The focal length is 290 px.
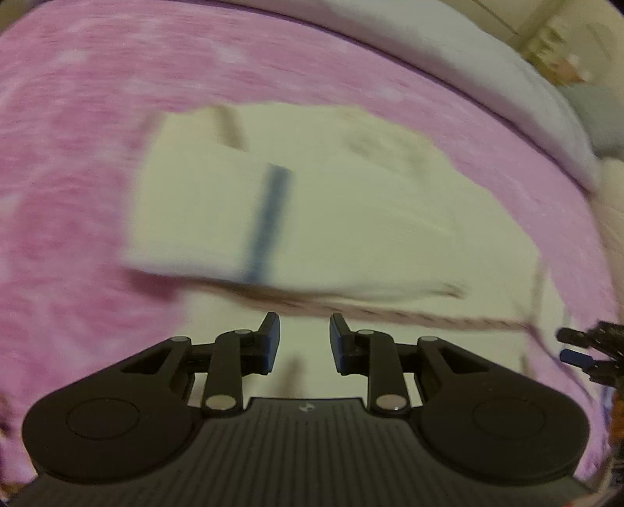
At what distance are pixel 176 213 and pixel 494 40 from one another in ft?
3.463

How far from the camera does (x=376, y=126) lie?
0.372 metres

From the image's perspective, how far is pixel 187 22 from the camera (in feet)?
1.205

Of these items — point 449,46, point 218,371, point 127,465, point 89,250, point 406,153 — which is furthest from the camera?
point 449,46

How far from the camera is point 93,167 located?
0.224 m

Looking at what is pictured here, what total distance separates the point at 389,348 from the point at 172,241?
0.180m

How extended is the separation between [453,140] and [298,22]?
1.269 ft

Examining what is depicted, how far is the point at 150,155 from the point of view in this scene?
233 mm

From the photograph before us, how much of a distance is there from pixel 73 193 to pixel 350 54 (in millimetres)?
504

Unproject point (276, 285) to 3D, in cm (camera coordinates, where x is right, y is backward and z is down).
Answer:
(-2.3, -22.4, 2.8)

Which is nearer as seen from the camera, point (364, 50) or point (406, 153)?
point (406, 153)

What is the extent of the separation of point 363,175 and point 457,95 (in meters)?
0.468

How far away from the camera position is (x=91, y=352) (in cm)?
16.3

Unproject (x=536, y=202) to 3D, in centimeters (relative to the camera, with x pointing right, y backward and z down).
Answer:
(51.0, -49.0, -10.3)

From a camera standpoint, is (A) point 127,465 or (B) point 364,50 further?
(B) point 364,50

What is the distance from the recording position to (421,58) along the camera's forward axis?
497 mm

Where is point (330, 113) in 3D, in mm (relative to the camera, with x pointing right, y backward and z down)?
(32, -349, -176)

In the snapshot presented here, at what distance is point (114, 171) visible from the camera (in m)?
0.231

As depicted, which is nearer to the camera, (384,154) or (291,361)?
(291,361)

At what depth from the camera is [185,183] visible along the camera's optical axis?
0.233m

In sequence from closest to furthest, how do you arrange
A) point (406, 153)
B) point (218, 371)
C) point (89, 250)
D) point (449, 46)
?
point (218, 371) → point (89, 250) → point (406, 153) → point (449, 46)

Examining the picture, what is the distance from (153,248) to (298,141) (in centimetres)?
18.9

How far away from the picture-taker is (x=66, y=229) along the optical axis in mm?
192
